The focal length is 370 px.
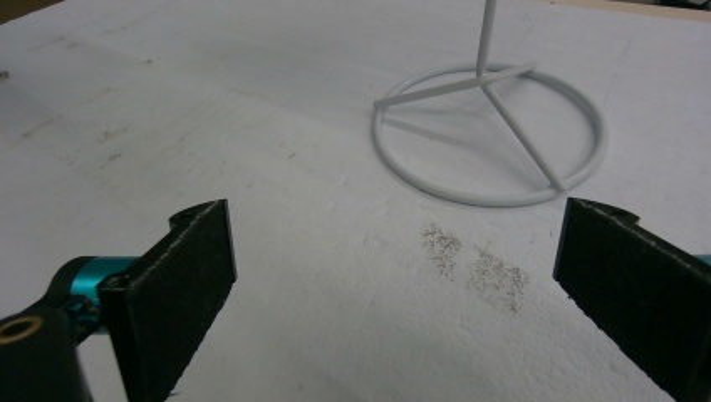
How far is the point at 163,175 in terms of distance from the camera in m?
0.23

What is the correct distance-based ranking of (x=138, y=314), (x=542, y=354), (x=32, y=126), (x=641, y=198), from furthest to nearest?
(x=32, y=126) → (x=641, y=198) → (x=542, y=354) → (x=138, y=314)

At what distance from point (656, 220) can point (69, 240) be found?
0.30 meters

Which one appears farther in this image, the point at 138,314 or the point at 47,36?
the point at 47,36

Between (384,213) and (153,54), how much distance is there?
1.012 ft

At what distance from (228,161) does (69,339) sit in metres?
0.18

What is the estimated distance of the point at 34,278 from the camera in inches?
7.21

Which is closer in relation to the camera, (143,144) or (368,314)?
(368,314)

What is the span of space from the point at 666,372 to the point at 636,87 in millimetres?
231

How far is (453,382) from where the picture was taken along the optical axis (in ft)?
0.43

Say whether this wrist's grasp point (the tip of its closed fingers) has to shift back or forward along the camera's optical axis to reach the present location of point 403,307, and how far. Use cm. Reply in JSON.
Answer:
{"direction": "forward", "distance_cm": 3.9}

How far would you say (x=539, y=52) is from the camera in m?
0.27

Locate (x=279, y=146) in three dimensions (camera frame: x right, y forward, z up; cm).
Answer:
(-4.8, 23.3, 3.4)

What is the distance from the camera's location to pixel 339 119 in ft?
0.80

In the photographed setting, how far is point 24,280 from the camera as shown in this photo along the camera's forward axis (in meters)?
0.18

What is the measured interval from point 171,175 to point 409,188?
147 mm

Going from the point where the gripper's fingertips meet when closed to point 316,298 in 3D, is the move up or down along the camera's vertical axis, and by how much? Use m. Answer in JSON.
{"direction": "down", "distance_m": 0.036}

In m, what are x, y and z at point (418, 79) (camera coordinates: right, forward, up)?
(0.046, 0.264, 0.088)

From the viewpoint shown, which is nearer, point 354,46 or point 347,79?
point 347,79

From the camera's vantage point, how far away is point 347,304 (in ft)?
0.51

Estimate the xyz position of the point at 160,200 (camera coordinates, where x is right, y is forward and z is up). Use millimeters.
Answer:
(-114, 212, 0)

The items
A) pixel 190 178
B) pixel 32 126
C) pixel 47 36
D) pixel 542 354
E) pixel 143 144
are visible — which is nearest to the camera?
pixel 542 354

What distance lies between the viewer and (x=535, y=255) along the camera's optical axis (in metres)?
0.16

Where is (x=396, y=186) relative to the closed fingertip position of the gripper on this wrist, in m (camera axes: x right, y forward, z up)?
(0.014, 0.085, 0.014)

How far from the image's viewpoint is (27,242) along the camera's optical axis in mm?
202

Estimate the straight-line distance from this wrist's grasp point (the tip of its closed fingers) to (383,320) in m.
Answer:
0.06

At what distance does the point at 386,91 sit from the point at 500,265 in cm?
15.4
